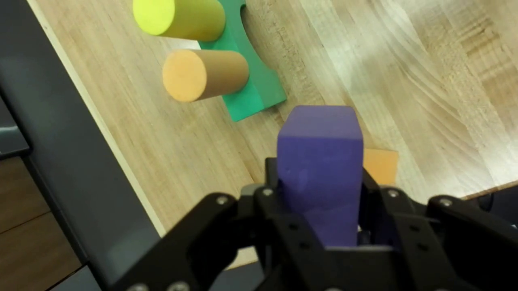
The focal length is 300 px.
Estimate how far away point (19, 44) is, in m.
2.072
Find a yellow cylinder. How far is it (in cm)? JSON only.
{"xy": [181, 18], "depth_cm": 21.5}
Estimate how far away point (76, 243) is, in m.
2.304
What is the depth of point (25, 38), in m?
2.032
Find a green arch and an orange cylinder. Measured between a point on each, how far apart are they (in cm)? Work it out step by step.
Green arch: at (259, 91), depth ~ 28.2 cm
Orange cylinder: at (206, 75), depth ~ 20.7 cm
Offset in the image plane ~ 3.7 cm
Depth offset = 28.2 - 20.7 = 7.5 cm
Total distance = sqrt(offset in the image plane**2 + depth offset**2) = sqrt(3.7**2 + 7.5**2) = 8.4 cm
